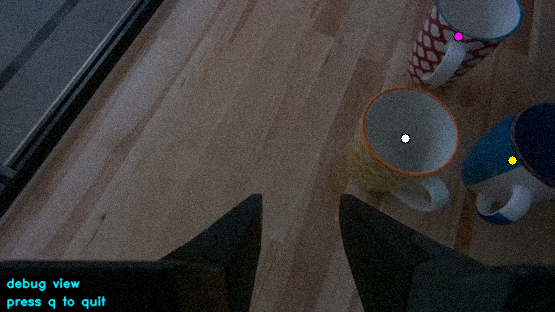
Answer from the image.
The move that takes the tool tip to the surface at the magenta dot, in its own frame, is 16.9 centimetres right, 7.5 centimetres up and 20.9 centimetres forward.
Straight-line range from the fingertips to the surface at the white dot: 24.0 centimetres.
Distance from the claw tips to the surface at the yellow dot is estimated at 24.2 centimetres.
